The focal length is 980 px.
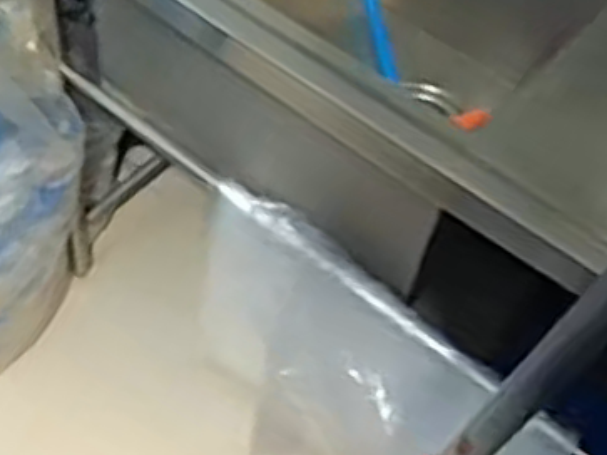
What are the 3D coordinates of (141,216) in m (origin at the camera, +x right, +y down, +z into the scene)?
(-0.314, -0.021, 1.853)

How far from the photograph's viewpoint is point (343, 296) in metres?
1.163

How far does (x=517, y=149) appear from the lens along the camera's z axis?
916mm

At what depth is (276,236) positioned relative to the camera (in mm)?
1194

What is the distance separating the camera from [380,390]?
1.204 m

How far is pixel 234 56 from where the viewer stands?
100.5cm

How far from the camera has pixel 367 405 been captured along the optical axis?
1.229m

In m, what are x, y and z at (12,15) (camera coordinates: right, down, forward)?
(-0.383, -0.278, 1.246)

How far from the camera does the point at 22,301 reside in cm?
143.0

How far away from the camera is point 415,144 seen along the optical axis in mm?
919

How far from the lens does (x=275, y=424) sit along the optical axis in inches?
52.81

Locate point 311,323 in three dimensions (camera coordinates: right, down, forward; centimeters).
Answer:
(0.4, 11.6, 120.7)
